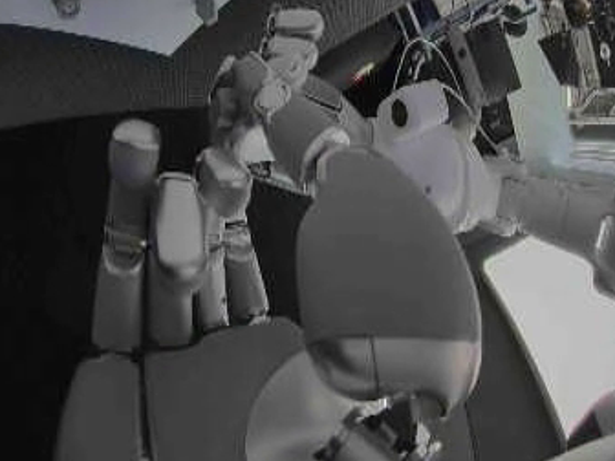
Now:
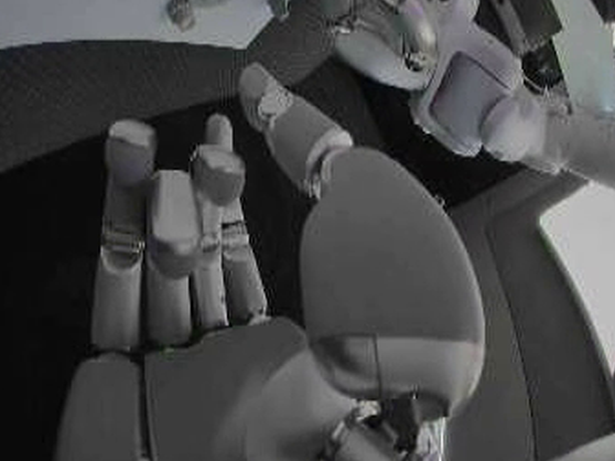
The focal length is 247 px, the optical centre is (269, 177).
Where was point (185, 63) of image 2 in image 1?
[91, 62]
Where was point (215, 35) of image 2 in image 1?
[125, 33]
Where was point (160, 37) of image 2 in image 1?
[49, 25]
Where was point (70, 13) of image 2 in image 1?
out of view
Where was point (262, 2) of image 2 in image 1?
[185, 1]
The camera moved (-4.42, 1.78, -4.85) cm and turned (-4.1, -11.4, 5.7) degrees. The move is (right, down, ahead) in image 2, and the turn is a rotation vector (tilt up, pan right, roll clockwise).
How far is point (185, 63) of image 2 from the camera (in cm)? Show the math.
Match in image 1: (91, 62)
Lens distortion: too large to triangulate
Depth by eye ≈ 27.0 cm
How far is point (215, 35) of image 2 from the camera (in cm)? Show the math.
Match in image 1: (125, 33)
Lens distortion: too large to triangulate
Depth by eye ≈ 25.7 cm
